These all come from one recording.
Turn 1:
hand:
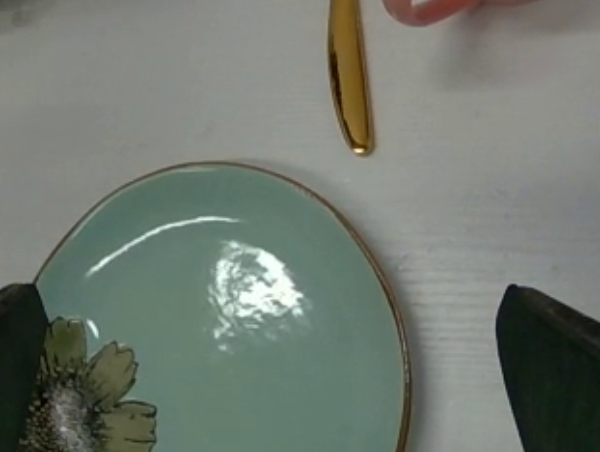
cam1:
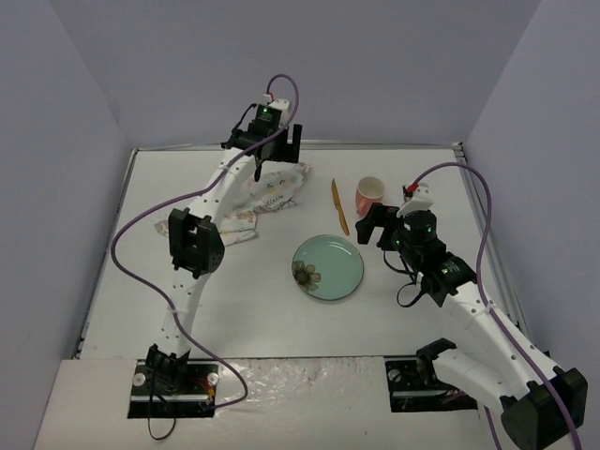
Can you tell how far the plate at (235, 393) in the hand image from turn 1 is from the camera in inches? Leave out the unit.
13.8
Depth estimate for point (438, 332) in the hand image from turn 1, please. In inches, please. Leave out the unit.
13.0
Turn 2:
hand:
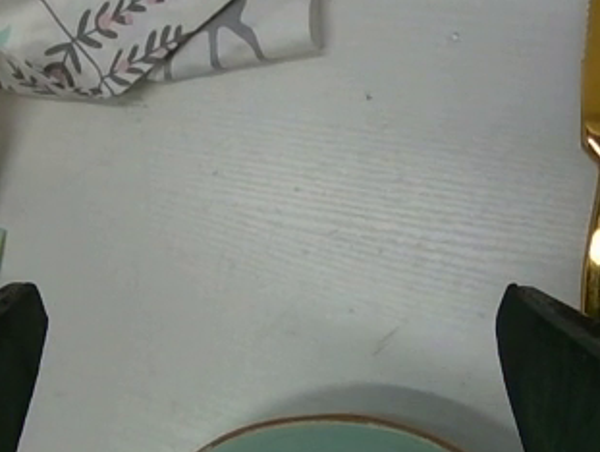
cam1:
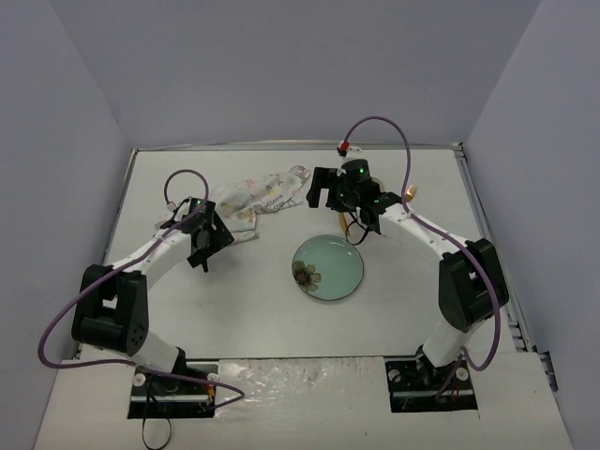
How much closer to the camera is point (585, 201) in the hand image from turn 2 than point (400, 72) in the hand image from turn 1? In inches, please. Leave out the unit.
3.7
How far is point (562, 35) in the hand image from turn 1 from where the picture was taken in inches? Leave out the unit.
13.5
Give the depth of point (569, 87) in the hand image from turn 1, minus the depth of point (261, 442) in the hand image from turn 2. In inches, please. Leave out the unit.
2.3
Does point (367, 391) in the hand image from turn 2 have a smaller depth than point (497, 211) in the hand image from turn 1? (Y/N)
Y
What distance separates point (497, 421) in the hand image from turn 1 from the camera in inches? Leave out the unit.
12.5
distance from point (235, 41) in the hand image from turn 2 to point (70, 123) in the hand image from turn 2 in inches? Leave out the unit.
3.3
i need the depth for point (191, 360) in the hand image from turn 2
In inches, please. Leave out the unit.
12.2
